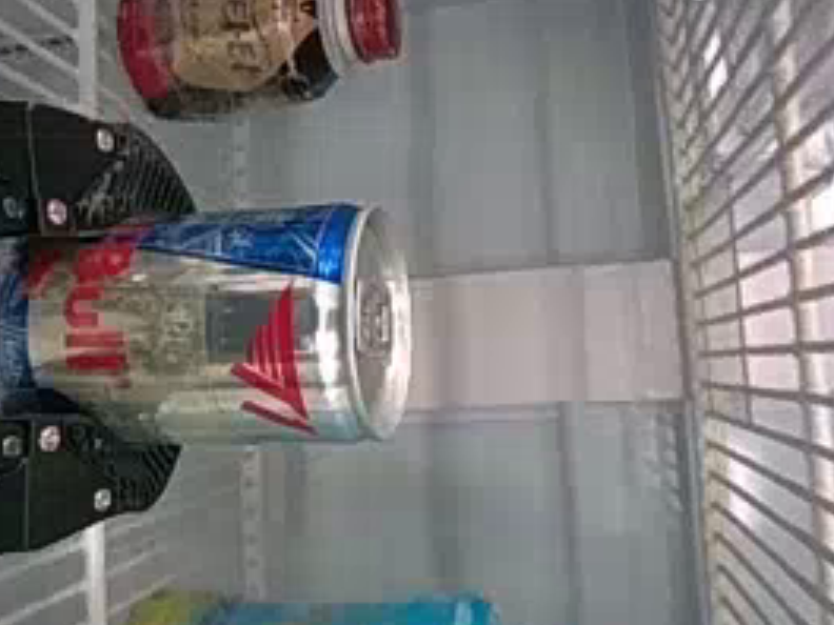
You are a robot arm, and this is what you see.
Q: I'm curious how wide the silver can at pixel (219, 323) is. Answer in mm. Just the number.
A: 46
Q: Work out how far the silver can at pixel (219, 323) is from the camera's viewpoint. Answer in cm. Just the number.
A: 13.2
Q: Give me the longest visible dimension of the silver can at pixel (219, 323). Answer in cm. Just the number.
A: 7.9
